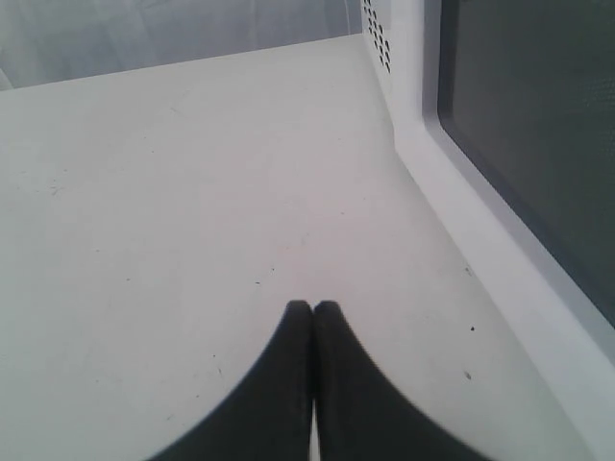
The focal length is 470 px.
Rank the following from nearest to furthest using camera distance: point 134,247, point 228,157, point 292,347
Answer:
point 292,347 < point 134,247 < point 228,157

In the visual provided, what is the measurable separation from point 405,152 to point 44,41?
67.0 cm

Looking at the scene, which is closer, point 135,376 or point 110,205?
point 135,376

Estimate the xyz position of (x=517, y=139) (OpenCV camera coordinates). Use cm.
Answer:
(11.0, -3.6, 24.7)

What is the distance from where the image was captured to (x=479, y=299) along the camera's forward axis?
0.303 metres

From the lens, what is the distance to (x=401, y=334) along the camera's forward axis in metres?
0.288

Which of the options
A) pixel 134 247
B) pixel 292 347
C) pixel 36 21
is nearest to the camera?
pixel 292 347

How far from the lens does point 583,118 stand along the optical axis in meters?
0.201

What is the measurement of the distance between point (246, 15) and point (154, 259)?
0.506 metres

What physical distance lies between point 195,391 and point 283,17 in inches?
24.51

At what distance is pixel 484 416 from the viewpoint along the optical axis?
0.791ft

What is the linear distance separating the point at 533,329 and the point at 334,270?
0.457 feet

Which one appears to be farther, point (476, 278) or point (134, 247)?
point (134, 247)

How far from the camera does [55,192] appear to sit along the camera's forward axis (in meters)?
0.478

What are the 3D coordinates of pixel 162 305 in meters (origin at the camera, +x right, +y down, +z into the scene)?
(-0.101, 0.068, 0.335)

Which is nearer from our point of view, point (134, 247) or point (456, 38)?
point (456, 38)

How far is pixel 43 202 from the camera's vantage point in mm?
467

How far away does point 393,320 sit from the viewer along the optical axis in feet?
0.978

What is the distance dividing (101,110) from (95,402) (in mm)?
434

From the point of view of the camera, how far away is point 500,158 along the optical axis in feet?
0.876

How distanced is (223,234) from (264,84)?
0.281 meters

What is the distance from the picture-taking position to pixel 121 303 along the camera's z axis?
0.343m

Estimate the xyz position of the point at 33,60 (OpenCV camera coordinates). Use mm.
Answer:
(-443, -243, 777)
